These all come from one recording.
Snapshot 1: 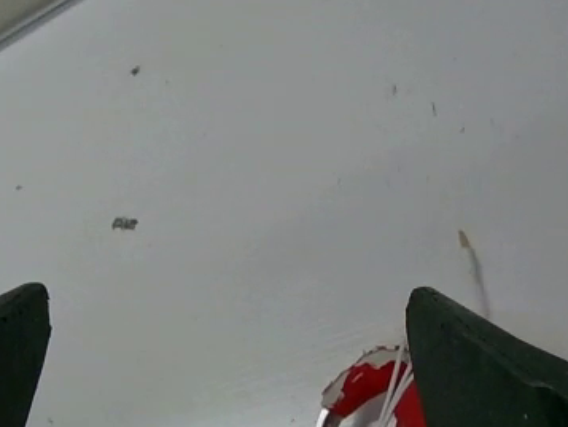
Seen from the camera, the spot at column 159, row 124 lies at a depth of 58.3 centimetres.
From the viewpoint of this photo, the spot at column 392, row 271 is 43.2 centimetres away.
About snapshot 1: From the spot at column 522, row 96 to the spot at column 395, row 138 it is 9.0 centimetres.
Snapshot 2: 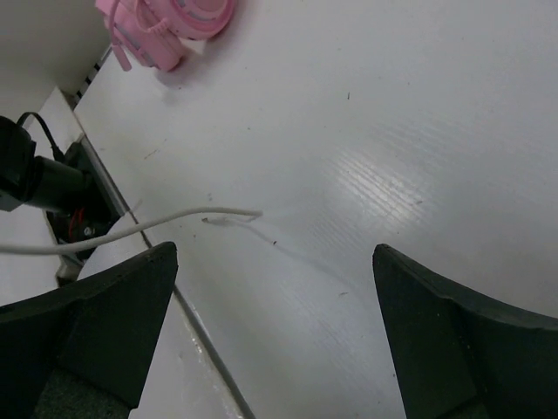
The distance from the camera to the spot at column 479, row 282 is 19.3 centimetres.
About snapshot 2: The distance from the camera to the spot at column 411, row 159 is 23.6 centimetres.
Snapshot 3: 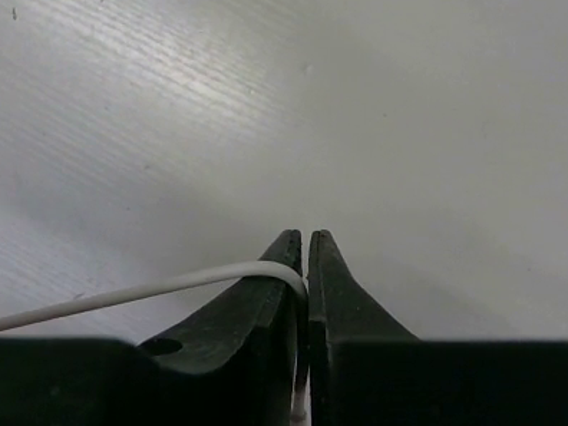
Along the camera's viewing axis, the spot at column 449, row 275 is 31.0 centimetres out.
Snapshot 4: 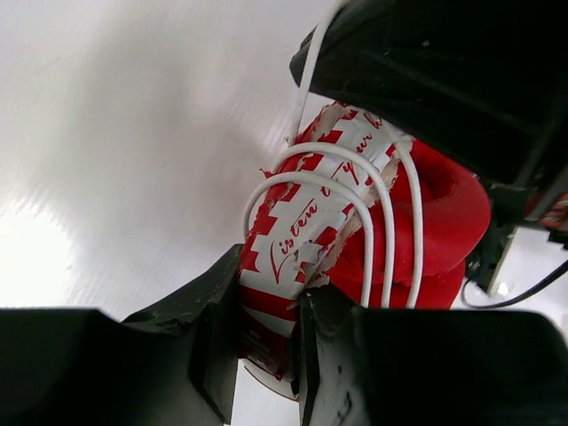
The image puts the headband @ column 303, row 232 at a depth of 10.9 centimetres.
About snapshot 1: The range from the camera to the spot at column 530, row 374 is 9.2 centimetres.
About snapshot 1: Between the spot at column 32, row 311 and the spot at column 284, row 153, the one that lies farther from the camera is the spot at column 284, row 153.
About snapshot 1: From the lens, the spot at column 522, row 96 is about 43.6 centimetres away.
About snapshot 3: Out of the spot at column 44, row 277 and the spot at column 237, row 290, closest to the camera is the spot at column 237, row 290.
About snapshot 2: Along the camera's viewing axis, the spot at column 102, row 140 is 48.4 centimetres out.
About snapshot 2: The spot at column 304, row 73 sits 31.1 centimetres from the camera.
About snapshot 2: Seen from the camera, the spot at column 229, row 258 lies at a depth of 29.6 centimetres.
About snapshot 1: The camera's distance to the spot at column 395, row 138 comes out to 46.8 centimetres.
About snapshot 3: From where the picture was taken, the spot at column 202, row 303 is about 31.7 centimetres away.
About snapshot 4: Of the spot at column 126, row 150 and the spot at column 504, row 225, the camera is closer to the spot at column 126, row 150.
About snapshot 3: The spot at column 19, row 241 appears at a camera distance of 31.9 centimetres.
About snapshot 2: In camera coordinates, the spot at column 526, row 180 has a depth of 19.5 centimetres.
